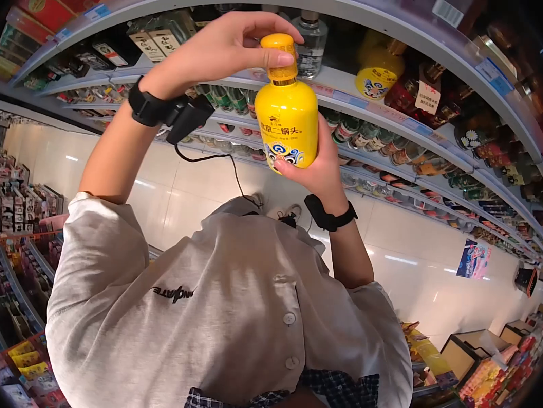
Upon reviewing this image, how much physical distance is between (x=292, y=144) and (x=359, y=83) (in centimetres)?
29.3

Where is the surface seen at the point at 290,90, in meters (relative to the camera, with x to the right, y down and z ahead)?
(0.025, -0.139, 0.229)

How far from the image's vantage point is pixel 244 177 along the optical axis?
1.470 metres

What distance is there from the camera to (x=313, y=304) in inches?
7.87

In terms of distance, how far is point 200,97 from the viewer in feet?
0.669

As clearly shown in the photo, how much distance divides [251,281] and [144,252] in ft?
0.538

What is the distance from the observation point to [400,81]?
0.342 m

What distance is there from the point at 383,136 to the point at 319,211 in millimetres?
414

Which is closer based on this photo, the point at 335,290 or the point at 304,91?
the point at 304,91

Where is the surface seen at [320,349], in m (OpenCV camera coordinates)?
(0.046, 0.132, 0.153)

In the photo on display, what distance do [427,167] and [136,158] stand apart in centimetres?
91.9

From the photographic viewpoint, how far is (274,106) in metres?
0.241

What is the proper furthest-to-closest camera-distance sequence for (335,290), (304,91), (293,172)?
(293,172) → (335,290) → (304,91)

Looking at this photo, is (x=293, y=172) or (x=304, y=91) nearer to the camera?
(x=304, y=91)

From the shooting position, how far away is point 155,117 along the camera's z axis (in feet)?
0.620

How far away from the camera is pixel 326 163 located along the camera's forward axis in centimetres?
30.7

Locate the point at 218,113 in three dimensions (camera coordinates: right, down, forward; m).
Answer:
(-0.215, -0.375, 0.788)

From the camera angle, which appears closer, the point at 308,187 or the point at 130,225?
the point at 130,225

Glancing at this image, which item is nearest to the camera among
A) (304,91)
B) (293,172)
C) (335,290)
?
(304,91)

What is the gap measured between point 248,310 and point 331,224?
0.781 ft

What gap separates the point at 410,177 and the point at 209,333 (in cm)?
93.0

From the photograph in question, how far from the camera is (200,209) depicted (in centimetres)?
160.9

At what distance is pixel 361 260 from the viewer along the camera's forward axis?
0.371 m
